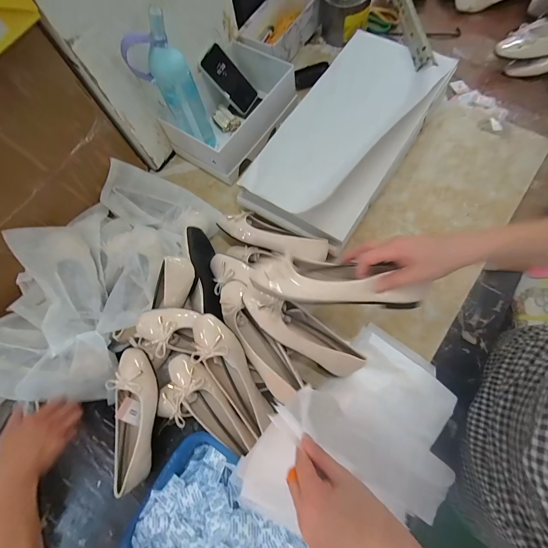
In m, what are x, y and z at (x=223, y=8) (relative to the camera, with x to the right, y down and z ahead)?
(-0.117, -0.619, 0.693)

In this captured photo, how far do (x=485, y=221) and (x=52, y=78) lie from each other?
90.4cm

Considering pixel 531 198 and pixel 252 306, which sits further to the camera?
pixel 531 198

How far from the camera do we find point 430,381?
57.1 centimetres

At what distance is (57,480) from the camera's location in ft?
2.02

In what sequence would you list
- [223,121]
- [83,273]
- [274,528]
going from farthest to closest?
1. [223,121]
2. [83,273]
3. [274,528]

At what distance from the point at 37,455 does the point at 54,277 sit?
1.074 ft

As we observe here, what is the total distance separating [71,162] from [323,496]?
72.7 centimetres

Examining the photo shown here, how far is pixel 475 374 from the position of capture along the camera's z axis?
57.9 cm

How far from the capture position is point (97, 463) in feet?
2.00

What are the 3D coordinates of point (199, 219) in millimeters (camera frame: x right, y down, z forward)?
(-174, -128, 699)

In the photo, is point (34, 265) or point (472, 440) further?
point (34, 265)

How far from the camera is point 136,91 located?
638 millimetres

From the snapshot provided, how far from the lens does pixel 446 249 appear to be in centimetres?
36.2

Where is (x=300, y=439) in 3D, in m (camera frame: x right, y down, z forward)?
(0.030, 0.190, 0.342)

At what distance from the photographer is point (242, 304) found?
0.54 metres

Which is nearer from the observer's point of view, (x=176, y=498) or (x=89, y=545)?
(x=176, y=498)

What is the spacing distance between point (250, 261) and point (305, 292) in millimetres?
268

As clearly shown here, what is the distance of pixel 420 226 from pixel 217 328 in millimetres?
508

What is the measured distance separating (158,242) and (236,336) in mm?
312

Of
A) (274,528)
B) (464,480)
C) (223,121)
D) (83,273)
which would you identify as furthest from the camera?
(223,121)

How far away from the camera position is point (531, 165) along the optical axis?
68.9 cm

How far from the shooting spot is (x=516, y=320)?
80.3 centimetres
